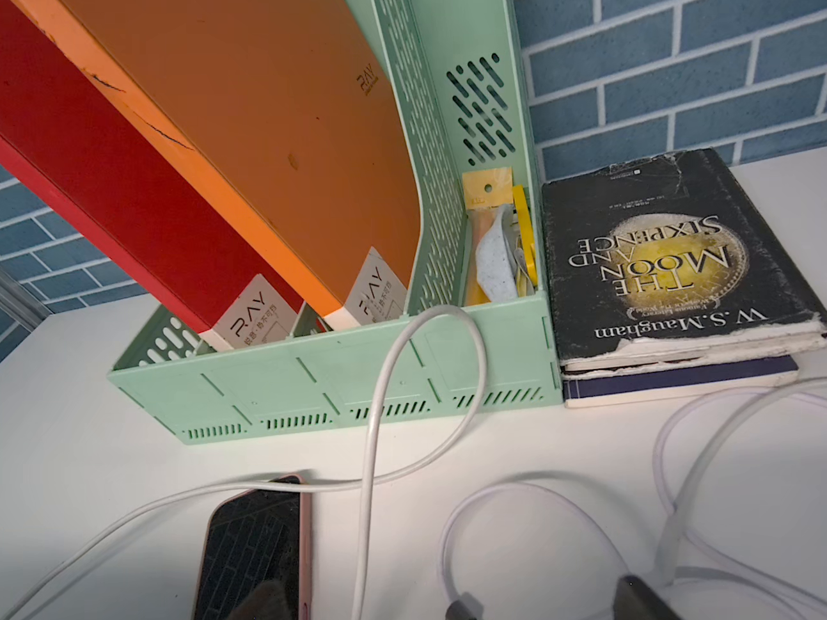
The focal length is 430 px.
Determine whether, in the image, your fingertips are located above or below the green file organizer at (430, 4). Below.
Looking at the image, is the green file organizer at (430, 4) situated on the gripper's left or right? Left.
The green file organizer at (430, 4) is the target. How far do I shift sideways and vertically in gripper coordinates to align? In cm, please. 1.1 cm left, 16.8 cm up.
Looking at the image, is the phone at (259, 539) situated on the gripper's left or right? Left.
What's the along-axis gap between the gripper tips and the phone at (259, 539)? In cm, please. 14.2 cm.
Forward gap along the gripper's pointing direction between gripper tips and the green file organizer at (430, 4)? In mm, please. 377 mm.
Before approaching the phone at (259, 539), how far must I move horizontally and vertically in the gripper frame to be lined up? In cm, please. 12.1 cm left, 14.6 cm down.
